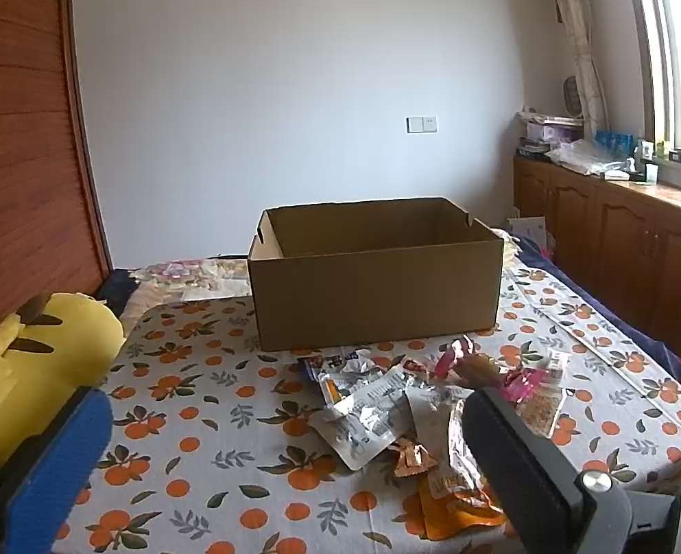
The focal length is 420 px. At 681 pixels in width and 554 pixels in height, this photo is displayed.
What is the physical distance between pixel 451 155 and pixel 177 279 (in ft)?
5.40

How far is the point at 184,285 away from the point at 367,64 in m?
1.50

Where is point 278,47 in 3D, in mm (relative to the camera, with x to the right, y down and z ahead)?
(-292, -1176, 1916)

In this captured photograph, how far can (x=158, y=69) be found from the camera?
1862 mm

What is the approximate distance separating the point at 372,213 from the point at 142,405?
450 millimetres

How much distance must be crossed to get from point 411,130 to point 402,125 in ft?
0.20

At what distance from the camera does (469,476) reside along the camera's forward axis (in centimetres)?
28.8

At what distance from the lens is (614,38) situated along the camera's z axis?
5.084 ft

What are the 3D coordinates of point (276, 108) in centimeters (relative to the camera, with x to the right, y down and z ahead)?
(-31.9, -87.2, 204.2)

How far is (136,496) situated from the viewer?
28.5 centimetres

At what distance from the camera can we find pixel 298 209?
66.2 centimetres

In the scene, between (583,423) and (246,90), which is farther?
(246,90)

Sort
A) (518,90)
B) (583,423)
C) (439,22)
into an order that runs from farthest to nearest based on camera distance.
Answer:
(518,90) > (439,22) > (583,423)

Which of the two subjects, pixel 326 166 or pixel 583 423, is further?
pixel 326 166

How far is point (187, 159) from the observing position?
2.08 m

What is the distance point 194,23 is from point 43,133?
1.32 metres

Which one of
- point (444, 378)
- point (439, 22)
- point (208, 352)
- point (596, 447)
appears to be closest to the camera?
point (596, 447)

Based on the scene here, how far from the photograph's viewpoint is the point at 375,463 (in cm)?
33.1

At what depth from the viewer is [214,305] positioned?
24.43 inches

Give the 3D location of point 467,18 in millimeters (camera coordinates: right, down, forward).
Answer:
(752, -1421, 1955)

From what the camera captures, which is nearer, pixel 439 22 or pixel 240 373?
pixel 240 373

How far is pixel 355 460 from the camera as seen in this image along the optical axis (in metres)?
0.33

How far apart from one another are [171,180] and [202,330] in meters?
1.81
